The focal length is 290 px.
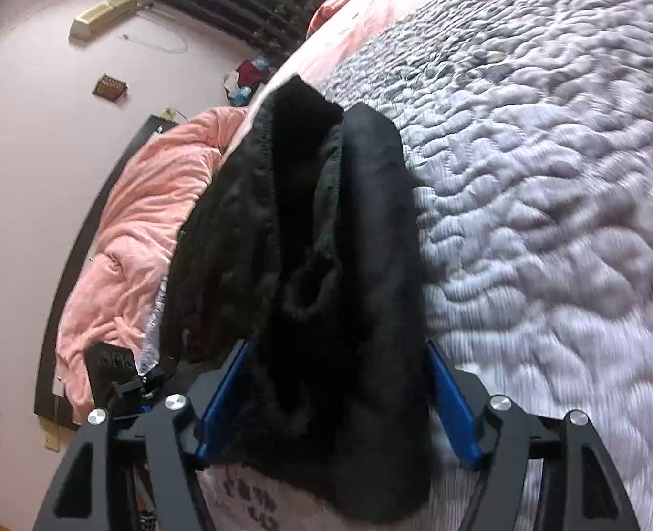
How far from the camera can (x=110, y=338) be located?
0.663 metres

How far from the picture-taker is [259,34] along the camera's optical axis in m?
2.198

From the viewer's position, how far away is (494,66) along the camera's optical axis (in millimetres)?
152

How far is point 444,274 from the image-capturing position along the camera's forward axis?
13.9 cm

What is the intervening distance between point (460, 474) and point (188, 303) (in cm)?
18.7

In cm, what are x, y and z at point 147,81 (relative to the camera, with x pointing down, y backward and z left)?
(-143.1, -162.5, 139.7)

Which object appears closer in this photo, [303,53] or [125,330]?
[125,330]

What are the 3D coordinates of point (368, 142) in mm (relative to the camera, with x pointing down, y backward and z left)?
(-62, -138, -21)

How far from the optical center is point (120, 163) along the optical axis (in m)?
1.394

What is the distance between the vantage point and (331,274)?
10.2 cm

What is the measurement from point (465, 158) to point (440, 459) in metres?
0.159

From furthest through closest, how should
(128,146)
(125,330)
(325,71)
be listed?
(128,146)
(125,330)
(325,71)

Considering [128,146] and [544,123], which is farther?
[128,146]

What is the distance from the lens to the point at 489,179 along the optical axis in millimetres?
133

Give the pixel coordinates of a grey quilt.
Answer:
(575, 207)

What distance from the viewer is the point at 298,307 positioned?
10.2 cm

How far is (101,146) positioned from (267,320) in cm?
204.0

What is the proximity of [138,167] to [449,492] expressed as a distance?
4.537 feet
